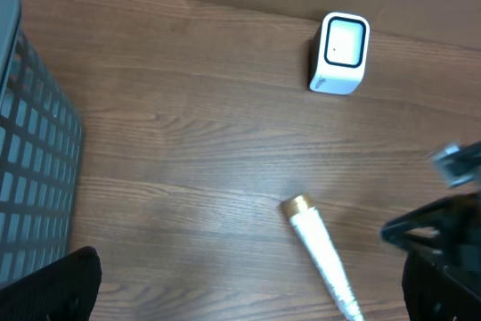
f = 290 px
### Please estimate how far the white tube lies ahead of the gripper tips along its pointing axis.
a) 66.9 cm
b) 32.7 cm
b

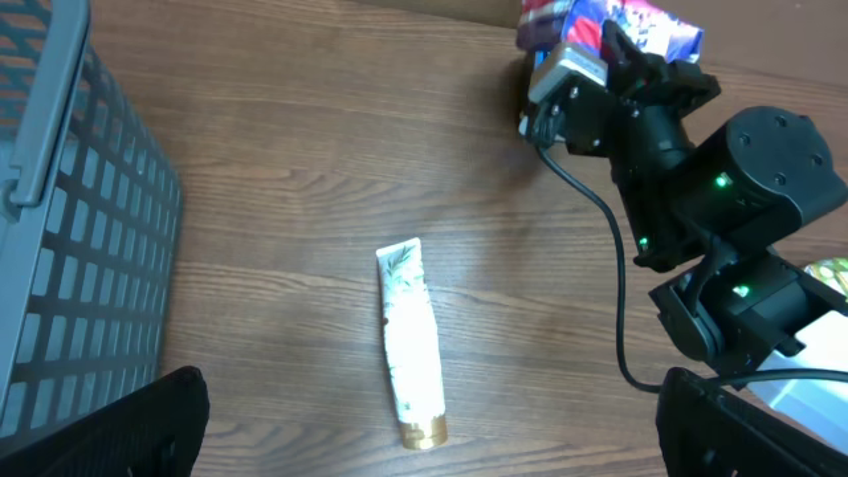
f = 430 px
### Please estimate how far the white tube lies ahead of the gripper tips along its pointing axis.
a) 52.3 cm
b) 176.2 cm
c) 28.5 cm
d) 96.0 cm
c

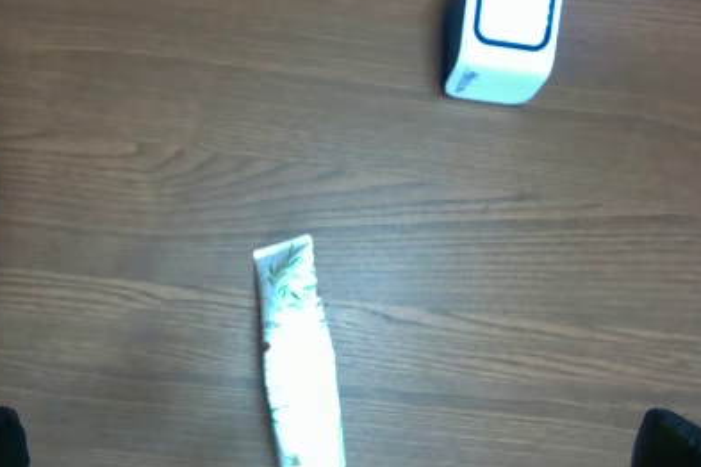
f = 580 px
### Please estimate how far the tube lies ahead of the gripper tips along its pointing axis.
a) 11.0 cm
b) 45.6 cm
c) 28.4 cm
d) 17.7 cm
c

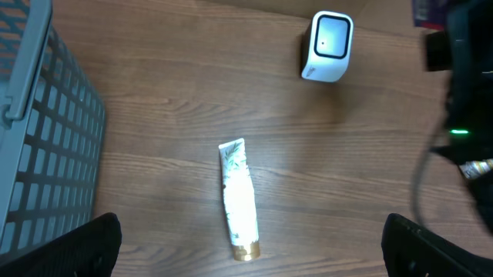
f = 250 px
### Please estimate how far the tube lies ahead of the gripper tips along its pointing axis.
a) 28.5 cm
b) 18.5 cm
a

